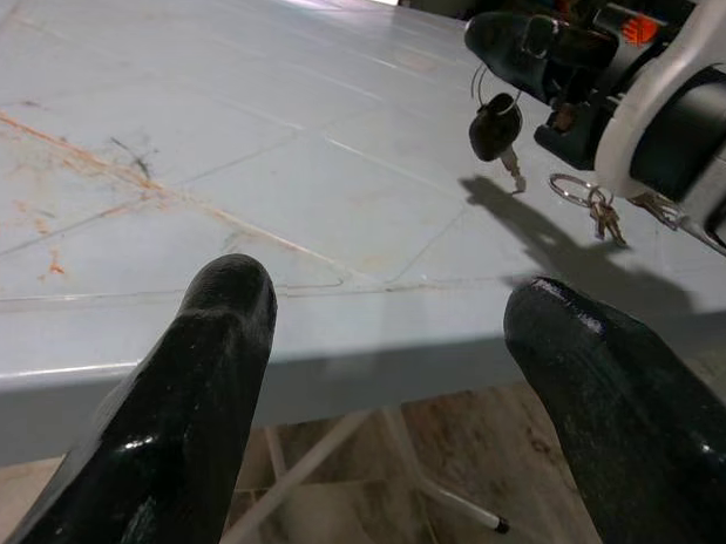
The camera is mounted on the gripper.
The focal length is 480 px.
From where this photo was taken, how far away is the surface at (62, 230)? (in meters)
0.193 meters.
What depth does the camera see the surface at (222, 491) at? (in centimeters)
7.1 centimeters.
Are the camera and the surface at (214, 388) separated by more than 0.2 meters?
No.
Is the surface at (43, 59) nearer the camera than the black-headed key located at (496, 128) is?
No.
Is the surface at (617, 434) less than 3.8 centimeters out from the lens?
No.
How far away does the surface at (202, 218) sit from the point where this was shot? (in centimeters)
21.9 centimeters.
